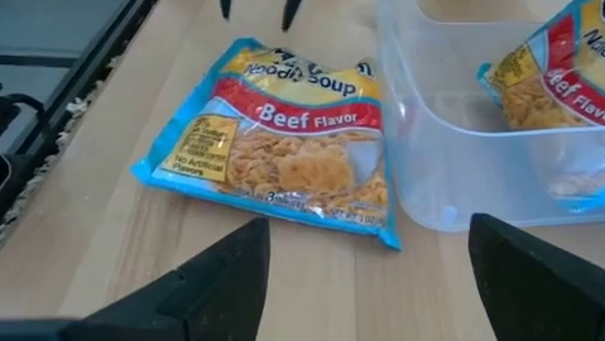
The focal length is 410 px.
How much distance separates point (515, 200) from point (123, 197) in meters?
0.22

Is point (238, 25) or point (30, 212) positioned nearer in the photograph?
point (30, 212)

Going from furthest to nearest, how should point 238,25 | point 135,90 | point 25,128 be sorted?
point 238,25 > point 135,90 > point 25,128

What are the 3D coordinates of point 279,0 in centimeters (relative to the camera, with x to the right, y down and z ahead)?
(-2.3, -17.5, 42.4)

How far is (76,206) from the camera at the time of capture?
0.24 meters

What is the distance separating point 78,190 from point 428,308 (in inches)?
8.25

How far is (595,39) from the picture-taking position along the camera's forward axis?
0.711 feet

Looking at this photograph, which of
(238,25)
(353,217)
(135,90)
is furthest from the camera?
(238,25)

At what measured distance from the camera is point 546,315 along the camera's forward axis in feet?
0.23

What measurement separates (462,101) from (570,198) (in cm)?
12.1

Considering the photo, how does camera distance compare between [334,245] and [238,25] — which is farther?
[238,25]

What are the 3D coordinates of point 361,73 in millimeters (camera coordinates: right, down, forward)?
(35, -57, 239)

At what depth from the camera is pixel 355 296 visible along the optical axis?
0.665 ft

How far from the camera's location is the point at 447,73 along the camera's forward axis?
13.00 inches

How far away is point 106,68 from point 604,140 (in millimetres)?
348

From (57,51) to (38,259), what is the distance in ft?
6.35

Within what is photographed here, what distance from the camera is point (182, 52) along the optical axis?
1.166 feet

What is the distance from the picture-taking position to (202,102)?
0.26m

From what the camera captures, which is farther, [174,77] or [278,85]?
[174,77]

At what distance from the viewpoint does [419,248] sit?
8.70 inches

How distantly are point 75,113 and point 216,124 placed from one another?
13.4 cm

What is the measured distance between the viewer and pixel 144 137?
283mm

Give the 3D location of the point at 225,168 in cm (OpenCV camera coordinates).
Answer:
(-4.1, -0.1, 22.2)
